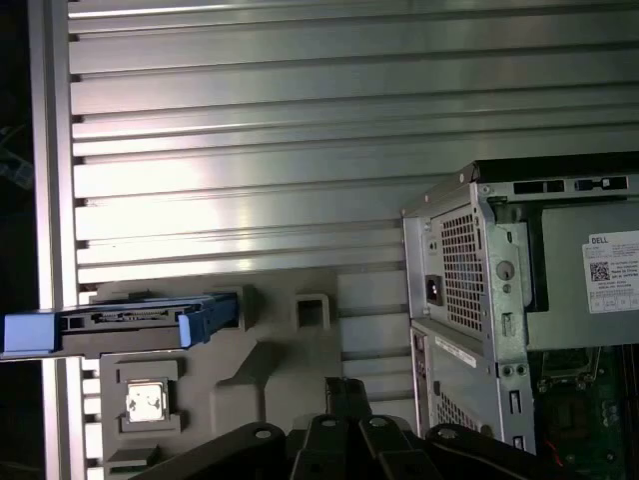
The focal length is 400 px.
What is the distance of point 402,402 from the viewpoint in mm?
363

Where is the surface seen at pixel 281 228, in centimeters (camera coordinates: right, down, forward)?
(-3.6, -1.6, 36.8)

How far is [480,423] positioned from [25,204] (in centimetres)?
136.5

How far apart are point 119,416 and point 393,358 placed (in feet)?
0.819

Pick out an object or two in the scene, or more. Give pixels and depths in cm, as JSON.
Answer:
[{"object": "disk", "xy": [121, 322], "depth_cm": 20.9}]

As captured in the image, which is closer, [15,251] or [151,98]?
[151,98]

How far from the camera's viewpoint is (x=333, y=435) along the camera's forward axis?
0.337ft

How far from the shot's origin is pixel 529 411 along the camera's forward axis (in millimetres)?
192

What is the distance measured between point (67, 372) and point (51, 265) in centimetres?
9.9

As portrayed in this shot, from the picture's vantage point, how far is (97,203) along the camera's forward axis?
1.202 feet

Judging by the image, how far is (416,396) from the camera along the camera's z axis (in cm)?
34.7

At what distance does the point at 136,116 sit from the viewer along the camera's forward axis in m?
0.371

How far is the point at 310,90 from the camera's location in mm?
375

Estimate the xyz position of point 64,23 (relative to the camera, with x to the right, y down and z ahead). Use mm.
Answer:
(-244, -211, 373)

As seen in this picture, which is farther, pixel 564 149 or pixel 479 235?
pixel 564 149

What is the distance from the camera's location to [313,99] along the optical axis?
1.230ft

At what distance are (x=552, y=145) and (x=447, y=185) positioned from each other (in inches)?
8.28

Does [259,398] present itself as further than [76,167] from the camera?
No
